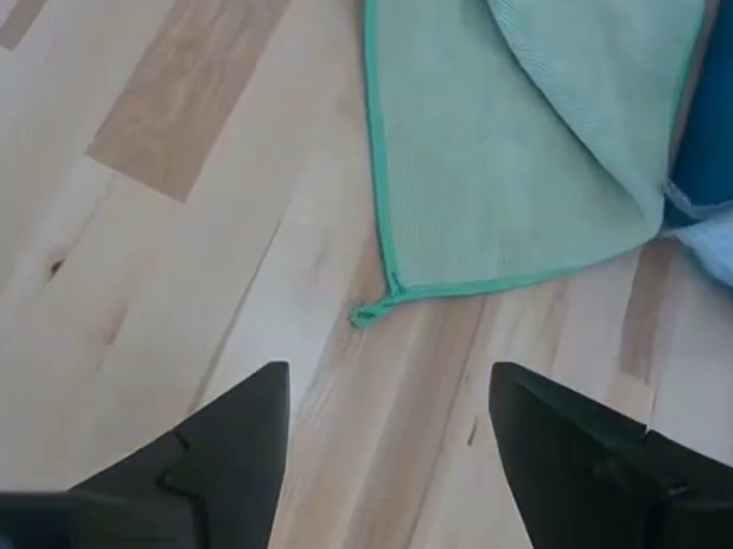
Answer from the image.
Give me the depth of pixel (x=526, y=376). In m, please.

Maybe 0.097 m.

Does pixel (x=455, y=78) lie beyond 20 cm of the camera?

yes

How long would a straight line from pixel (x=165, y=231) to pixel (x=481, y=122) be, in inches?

Best guess: 7.3 in.

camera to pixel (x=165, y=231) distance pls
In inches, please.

Close to 9.3 in.

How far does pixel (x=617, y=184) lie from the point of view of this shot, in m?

Its depth is about 0.341 m.

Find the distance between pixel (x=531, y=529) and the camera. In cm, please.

Estimated at 9.1 cm.

